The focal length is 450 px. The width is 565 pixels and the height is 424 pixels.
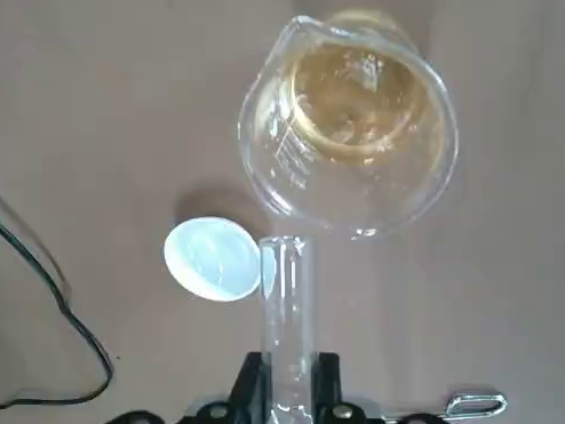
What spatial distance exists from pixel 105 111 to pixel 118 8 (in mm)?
61

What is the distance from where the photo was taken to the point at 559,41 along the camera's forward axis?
0.214 m

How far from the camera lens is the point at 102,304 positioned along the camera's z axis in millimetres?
372

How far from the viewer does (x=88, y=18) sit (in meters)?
0.251

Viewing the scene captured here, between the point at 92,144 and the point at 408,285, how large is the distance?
0.231m

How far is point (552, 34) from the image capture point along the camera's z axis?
0.698 ft

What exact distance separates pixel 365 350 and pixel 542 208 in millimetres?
173

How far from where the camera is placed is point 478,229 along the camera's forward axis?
10.87 inches

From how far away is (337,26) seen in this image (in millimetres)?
227

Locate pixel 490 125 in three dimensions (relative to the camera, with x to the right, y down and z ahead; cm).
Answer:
(11.6, -4.9, 24.1)

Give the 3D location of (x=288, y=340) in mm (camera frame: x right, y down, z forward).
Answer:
(2, 40, 137)

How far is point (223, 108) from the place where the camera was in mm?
264

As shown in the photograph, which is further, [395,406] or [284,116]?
[395,406]

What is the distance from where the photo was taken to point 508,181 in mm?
256

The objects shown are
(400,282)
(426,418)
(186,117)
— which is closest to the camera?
(426,418)

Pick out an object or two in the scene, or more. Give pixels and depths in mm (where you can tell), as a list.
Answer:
- amber beaker [350,124]
- tube [284,308]: 137 mm

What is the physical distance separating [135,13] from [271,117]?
112 mm

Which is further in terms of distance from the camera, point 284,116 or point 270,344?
point 284,116
